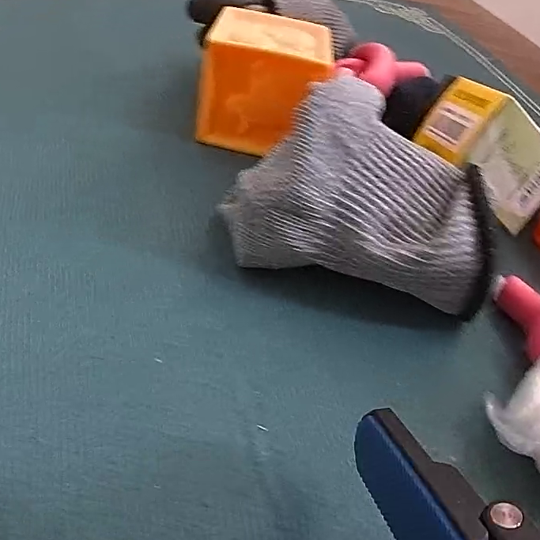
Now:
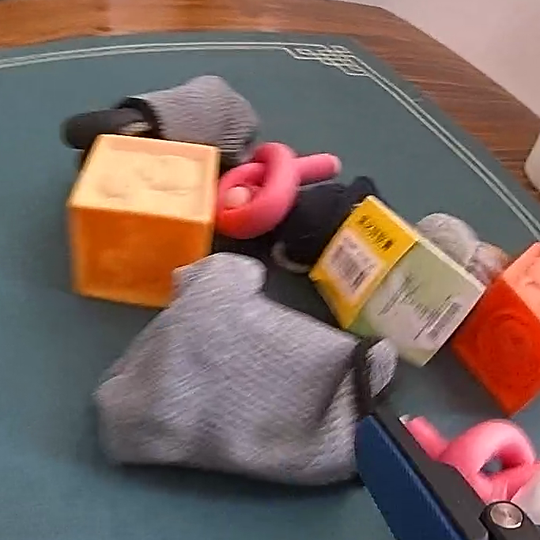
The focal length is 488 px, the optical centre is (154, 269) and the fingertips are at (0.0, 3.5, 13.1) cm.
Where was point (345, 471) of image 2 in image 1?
[466, 283]
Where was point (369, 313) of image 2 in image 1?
[472, 160]
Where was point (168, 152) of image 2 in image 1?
[286, 24]
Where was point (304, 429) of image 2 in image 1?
[430, 230]
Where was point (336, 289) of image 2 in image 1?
[439, 145]
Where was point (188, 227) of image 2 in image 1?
[311, 69]
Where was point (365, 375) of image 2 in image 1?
[481, 190]
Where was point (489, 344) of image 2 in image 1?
out of view
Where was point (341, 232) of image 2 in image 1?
[437, 104]
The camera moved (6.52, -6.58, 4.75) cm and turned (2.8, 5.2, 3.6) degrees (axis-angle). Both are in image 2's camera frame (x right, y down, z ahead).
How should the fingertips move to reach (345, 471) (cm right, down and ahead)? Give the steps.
Same point in image 1: (466, 283)
Lens distortion: too large to triangulate
Depth by eye ≈ 14.7 cm
Right of the camera ≈ 6.5 cm
Down from the camera ≈ 6.9 cm
Offset = (right, down, depth) - fingertips = (6.5, 6.9, 14.7) - (0.0, 3.5, 13.1) = (6.5, 3.4, 1.6) cm
If I closed now, would that point be between the fingertips? no
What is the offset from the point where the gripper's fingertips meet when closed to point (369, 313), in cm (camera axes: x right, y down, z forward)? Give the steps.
Same point in image 1: (472, 160)
Lens distortion: too large to triangulate
Depth by eye ≈ 19.4 cm
Right of the camera ≈ 9.2 cm
Down from the camera ≈ 1.9 cm
Offset = (right, down, depth) - fingertips = (9.2, 1.9, 19.4) - (0.0, 3.5, 13.1) = (9.2, -1.6, 6.3) cm
If I closed now, would that point be between the fingertips? no
